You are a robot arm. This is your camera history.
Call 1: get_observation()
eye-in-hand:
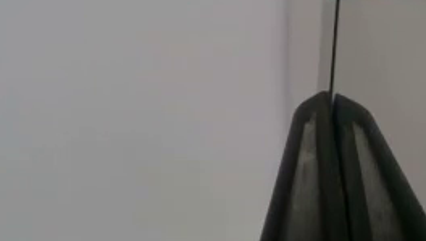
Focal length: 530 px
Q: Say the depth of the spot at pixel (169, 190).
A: About 767 millimeters.
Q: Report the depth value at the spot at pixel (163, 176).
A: Roughly 751 millimeters.
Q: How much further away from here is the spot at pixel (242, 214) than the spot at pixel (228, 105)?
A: About 136 millimeters.
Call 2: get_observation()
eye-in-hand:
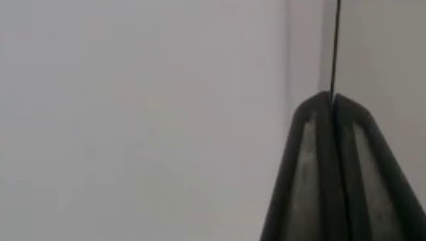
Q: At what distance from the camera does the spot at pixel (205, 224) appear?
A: Around 814 millimeters.
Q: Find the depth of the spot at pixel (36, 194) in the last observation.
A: I'd estimate 778 millimeters.
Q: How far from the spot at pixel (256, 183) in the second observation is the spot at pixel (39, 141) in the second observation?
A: Close to 293 millimeters.
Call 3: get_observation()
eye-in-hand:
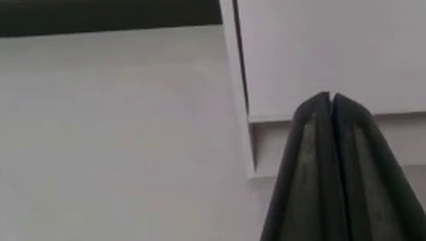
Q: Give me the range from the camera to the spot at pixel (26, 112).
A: 648 millimeters from the camera.
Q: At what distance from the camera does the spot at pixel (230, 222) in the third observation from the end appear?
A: Around 812 millimeters.
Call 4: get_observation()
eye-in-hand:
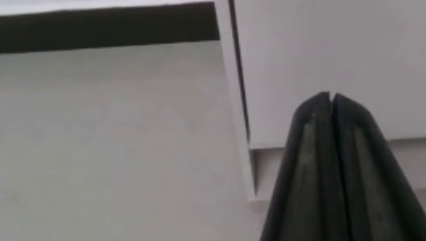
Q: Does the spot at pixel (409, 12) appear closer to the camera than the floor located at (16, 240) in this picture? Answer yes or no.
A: Yes
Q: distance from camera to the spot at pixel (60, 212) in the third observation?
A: Depth: 577 millimeters.
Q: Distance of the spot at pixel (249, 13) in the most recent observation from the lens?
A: I'd estimate 319 millimeters.
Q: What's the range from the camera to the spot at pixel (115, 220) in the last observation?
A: Roughly 563 millimeters from the viewpoint.
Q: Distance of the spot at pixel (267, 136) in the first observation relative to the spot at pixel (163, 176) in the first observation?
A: The distance is about 161 millimeters.
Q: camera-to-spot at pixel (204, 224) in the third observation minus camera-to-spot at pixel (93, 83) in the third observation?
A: About -109 millimeters.
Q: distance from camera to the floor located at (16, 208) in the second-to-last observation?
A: The depth is 585 millimeters.
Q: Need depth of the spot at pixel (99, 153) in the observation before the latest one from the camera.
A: I'd estimate 608 millimeters.
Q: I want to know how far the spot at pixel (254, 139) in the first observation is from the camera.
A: It's roughly 701 millimeters from the lens.
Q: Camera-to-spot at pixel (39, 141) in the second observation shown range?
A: That's 716 millimeters.
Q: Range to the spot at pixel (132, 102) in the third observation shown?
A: It's about 638 millimeters away.
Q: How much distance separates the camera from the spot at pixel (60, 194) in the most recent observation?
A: 586 millimeters, roughly.
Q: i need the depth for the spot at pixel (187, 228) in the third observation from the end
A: 823 millimeters from the camera.
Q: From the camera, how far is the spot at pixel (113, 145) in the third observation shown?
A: 612 millimeters or so.
